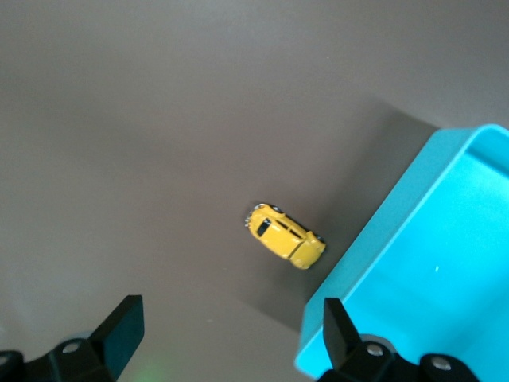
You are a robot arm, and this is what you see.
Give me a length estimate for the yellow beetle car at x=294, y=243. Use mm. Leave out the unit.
106
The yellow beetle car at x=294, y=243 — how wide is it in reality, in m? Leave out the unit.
0.048
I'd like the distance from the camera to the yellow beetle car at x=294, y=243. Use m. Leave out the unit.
0.386
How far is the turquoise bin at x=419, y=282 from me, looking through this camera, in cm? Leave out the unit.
41.2
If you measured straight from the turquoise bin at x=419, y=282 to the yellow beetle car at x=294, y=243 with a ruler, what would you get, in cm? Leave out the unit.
18.3
